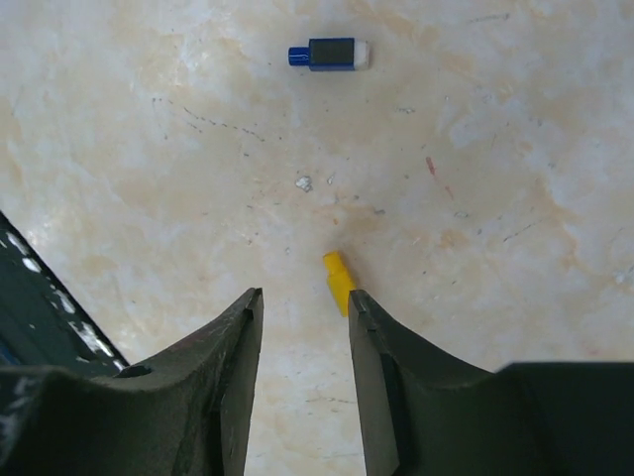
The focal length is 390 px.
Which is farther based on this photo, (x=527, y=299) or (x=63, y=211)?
(x=63, y=211)

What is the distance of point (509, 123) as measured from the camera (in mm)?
192

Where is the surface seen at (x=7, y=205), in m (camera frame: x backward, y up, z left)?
(-0.243, 0.022, 0.196)

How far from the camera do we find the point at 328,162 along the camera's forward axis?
209mm

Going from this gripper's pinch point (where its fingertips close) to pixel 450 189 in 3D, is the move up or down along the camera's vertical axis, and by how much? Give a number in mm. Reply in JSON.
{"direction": "up", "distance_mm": 47}

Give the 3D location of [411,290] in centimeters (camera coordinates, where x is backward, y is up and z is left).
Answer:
(-21.5, -2.7, -5.2)

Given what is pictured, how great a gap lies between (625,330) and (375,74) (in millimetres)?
187

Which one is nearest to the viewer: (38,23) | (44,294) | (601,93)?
(601,93)

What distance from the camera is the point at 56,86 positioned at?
8.79 inches

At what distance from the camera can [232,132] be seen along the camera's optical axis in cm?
21.3

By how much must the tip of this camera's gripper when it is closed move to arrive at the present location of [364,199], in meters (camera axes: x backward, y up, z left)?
(-0.061, 0.042, -0.029)

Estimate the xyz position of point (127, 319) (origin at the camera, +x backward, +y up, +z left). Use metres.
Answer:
(-0.246, -0.050, 0.121)

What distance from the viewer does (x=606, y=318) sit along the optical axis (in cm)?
20.3

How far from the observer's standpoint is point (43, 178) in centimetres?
23.6

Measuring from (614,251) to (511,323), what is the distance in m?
0.062

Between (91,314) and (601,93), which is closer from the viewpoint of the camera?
(601,93)

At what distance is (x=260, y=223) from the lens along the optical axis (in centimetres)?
22.1

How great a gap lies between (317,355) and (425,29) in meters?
0.185

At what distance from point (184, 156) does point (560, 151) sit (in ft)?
0.650

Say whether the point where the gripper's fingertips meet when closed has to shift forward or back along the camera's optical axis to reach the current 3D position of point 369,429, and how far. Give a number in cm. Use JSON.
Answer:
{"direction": "back", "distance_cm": 3.8}

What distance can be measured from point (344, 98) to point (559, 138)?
109 millimetres

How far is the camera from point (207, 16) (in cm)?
20.3

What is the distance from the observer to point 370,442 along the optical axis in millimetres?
107

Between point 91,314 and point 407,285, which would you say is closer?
point 407,285

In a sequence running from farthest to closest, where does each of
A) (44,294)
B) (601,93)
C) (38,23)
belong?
1. (44,294)
2. (38,23)
3. (601,93)

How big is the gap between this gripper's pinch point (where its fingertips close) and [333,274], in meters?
0.063

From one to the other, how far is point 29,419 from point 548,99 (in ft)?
0.733
